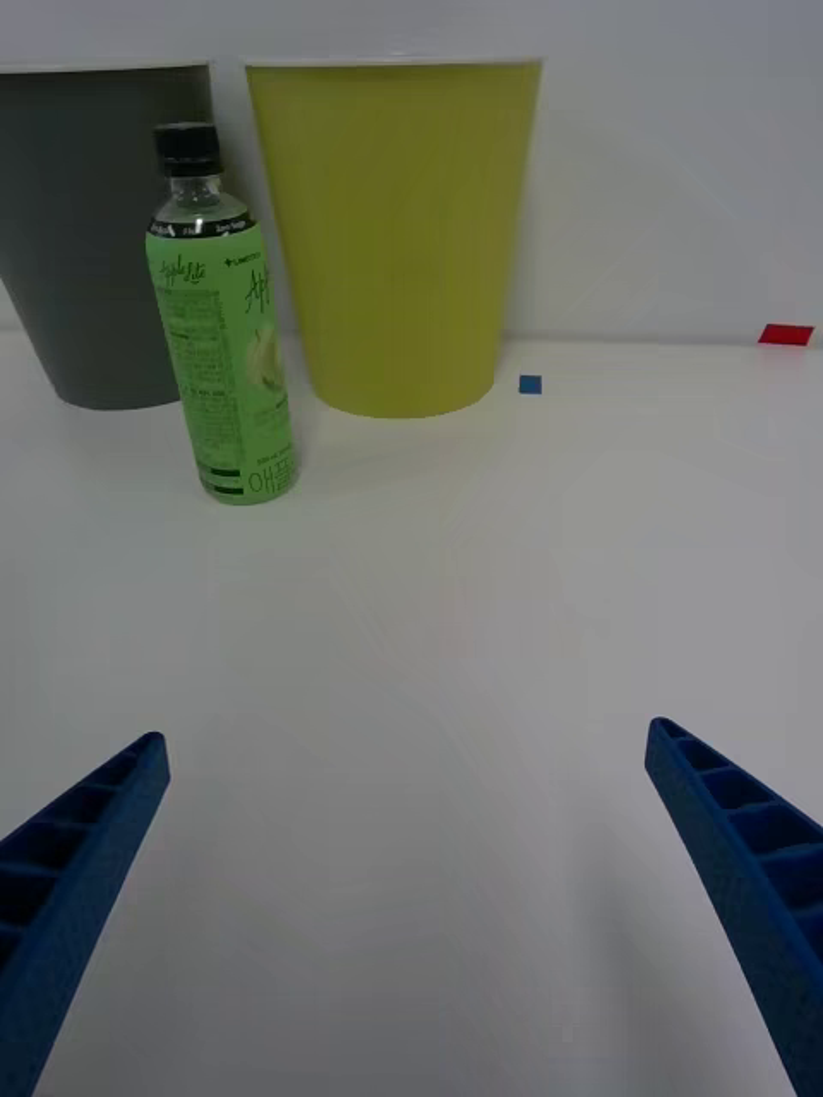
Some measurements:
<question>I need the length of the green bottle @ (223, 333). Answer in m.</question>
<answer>0.21 m</answer>
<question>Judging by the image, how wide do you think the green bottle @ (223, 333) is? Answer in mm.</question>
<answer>62 mm</answer>
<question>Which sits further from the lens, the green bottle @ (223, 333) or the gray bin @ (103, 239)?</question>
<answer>The gray bin</answer>
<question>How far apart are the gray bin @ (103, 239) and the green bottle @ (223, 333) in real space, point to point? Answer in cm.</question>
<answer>18 cm</answer>
